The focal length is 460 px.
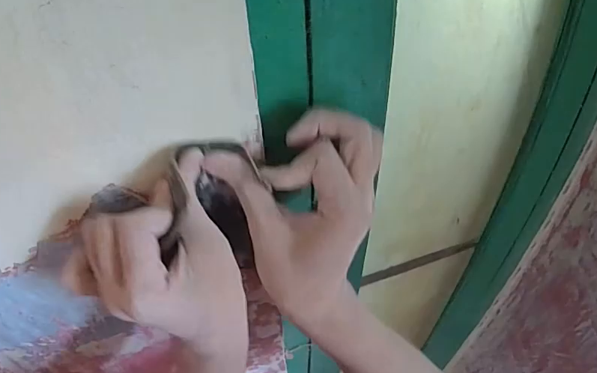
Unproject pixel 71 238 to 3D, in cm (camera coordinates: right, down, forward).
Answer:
(-15.6, 3.2, 29.1)

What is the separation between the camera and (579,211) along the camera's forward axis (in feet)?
1.815

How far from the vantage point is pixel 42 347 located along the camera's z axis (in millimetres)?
366

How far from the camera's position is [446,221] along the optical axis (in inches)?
20.54

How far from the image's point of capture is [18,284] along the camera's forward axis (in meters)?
0.300

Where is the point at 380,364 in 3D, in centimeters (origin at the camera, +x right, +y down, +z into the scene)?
(6.5, 13.1, 32.7)

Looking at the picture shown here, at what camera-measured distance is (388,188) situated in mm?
431

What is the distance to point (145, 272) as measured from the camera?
243mm

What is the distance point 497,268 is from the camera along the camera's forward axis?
2.205 feet

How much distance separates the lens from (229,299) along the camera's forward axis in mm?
295

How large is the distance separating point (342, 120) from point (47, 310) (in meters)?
0.279

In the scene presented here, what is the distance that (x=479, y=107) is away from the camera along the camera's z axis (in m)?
0.395

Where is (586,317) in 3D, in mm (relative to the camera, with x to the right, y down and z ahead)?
(435, 167, 568)
